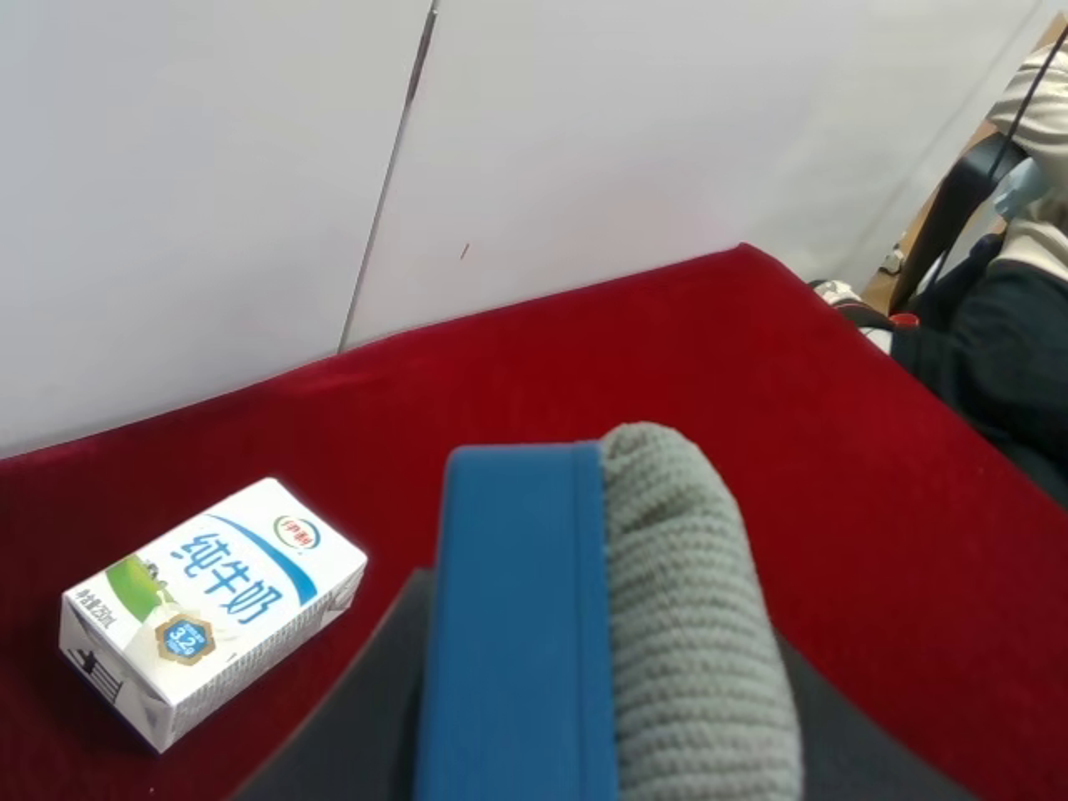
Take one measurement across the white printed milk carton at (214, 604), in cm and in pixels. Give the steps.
Real span ≈ 7.0 cm
Endpoints: (161, 535), (265, 670)
Apparent span = √((265 − 161)² + (670 − 535)²) = 170 px
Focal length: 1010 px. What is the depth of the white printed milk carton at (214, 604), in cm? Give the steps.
Depth = focal length × real span ÷ apparent span = 1010 × 7.0 ÷ 170 = 41.6 cm
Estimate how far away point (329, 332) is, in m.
0.594
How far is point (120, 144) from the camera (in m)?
0.423
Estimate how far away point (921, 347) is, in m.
1.134
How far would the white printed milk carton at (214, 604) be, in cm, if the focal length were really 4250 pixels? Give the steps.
Depth = focal length × real span ÷ apparent span = 4250 × 7.0 ÷ 170 = 175.0 cm
